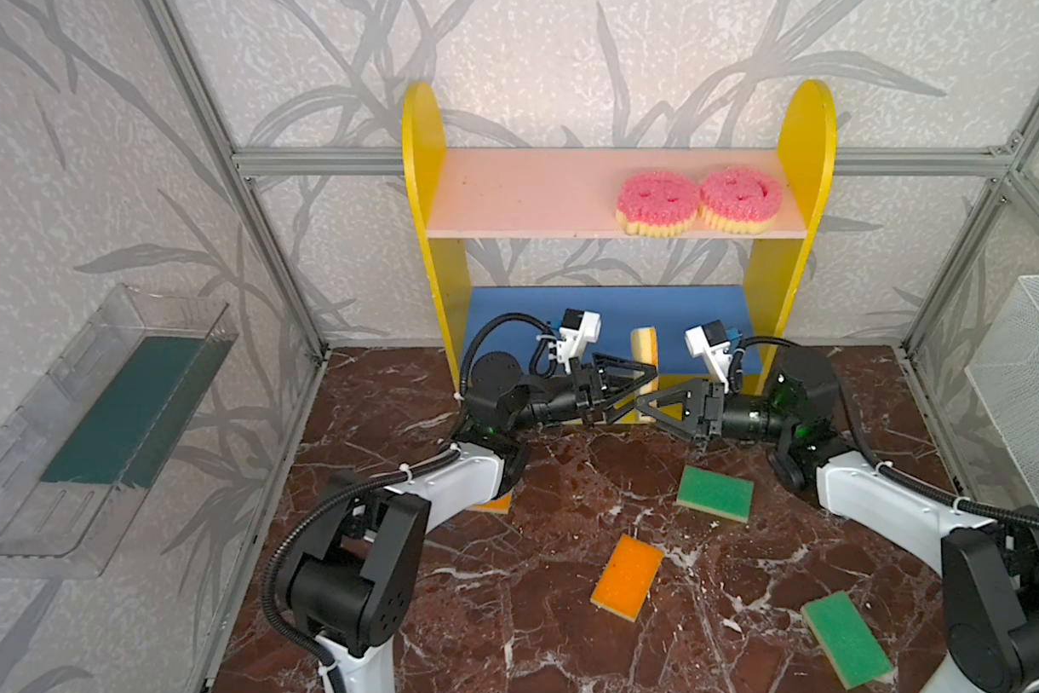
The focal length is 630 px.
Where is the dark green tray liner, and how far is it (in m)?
(151, 401), 0.661 m
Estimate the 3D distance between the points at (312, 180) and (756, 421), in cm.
78.8
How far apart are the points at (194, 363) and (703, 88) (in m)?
0.76
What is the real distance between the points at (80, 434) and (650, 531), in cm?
73.8
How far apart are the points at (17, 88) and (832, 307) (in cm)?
121.7
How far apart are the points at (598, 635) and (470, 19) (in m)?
0.85
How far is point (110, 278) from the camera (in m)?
0.75
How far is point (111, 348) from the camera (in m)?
0.75
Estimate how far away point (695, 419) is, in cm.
71.4
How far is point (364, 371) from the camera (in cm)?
120.2
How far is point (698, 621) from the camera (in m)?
0.89
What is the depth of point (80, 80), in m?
0.71
